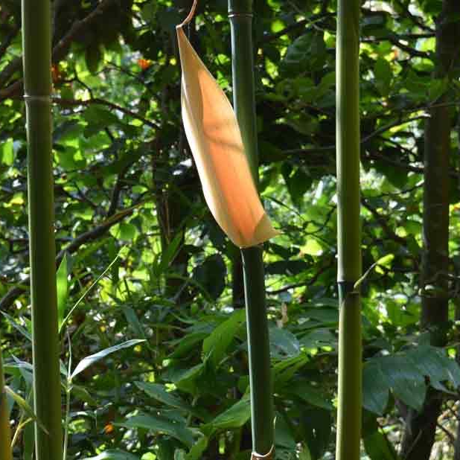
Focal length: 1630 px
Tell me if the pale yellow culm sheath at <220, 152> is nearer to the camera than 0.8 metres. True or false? False
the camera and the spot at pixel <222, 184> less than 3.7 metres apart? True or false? True
